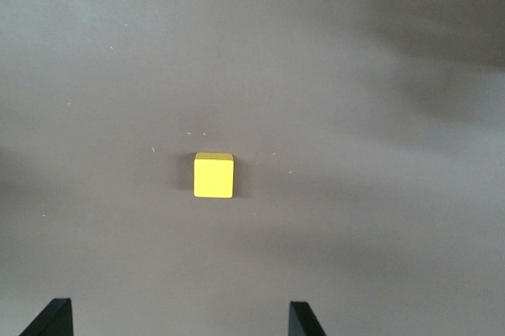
Operator: How far off is the block at (214, 175) from the fingertips in each gripper direction? Answer in a sentence.
Robot: For the jaws to reach the block at (214, 175), they need to travel 2.1 centimetres to the right, 2.4 centimetres up and 30.7 centimetres forward.
